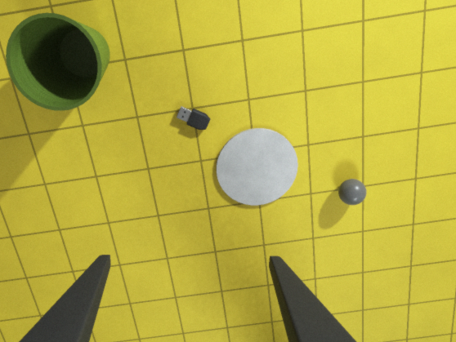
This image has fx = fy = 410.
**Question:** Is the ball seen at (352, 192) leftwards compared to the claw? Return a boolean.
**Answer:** False

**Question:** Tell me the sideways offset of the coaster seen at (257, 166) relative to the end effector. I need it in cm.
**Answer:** Right by 6.9 cm

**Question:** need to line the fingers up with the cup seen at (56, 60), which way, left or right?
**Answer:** Left

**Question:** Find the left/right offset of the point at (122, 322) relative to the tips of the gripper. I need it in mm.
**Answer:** Left by 88 mm

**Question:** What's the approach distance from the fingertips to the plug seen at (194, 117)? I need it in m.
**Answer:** 0.260 m

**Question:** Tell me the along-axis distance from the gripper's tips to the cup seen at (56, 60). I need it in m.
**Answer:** 0.256 m

